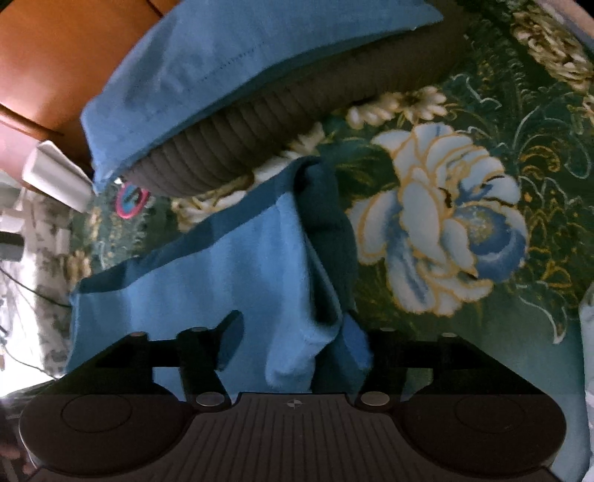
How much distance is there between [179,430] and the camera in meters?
0.045

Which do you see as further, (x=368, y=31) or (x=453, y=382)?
(x=368, y=31)

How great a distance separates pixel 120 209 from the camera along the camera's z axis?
38.2cm

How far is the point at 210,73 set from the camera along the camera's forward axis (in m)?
0.210

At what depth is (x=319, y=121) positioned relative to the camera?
0.304m

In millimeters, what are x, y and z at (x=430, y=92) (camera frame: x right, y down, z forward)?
(165, -197, 265)

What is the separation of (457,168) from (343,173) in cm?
12.6

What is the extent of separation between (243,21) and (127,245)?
335 mm

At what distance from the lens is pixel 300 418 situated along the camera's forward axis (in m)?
0.052

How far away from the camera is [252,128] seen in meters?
0.272

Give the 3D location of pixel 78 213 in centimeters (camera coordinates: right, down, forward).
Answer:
(-42.6, -8.3, 42.7)

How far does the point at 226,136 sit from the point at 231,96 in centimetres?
5.1

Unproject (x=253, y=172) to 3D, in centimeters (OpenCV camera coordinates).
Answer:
(-4.8, -9.9, 32.0)

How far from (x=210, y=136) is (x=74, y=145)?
0.334 meters

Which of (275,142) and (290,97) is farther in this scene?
(275,142)

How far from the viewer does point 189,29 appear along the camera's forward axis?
20.7cm

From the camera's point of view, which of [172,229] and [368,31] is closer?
[368,31]

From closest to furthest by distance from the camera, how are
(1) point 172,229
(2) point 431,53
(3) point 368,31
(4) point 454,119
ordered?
(3) point 368,31, (2) point 431,53, (4) point 454,119, (1) point 172,229

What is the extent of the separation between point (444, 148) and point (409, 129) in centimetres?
4.5

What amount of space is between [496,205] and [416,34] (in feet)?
0.649

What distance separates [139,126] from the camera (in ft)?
0.738

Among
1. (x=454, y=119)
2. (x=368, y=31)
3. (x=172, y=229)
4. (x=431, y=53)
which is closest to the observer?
(x=368, y=31)

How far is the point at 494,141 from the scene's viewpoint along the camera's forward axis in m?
0.235
